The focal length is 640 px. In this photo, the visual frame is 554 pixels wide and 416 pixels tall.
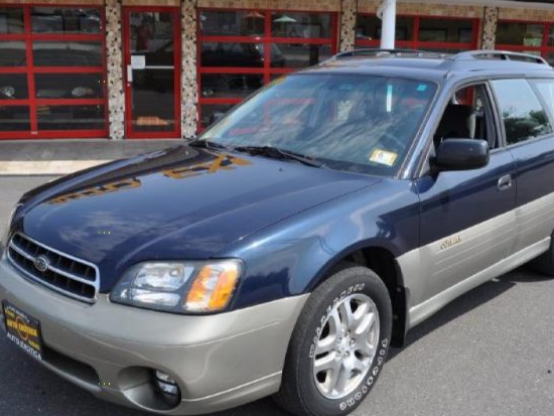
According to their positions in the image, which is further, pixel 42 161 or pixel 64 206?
pixel 42 161

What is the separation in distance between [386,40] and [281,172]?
868 cm

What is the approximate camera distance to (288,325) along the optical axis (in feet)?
9.38

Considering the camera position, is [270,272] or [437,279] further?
[437,279]

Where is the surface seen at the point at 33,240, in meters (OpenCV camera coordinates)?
(-1.17, 0.15, 3.13)

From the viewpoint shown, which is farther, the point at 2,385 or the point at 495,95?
the point at 495,95

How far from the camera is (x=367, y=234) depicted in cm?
316

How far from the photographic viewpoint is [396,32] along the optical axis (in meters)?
13.6

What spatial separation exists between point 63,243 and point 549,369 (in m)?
2.83

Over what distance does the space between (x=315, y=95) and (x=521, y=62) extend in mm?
1912

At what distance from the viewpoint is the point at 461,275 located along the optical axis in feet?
12.9

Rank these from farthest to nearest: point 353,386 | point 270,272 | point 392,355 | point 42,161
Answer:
point 42,161 → point 392,355 → point 353,386 → point 270,272

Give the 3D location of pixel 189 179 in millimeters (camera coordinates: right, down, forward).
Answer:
(-475, -155, 3510)

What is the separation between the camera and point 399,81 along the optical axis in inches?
159

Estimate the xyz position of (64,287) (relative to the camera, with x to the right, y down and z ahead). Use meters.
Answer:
(-0.95, 0.36, 2.94)

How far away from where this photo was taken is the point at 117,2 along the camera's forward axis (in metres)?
12.2

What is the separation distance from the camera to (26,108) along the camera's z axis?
1247cm

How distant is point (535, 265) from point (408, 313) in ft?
7.34

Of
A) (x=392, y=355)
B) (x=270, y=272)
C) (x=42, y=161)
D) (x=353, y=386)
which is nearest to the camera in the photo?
(x=270, y=272)

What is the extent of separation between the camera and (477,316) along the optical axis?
4522 mm

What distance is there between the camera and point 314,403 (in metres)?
3.06

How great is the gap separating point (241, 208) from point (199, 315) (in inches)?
23.9

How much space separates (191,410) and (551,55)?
1426 centimetres
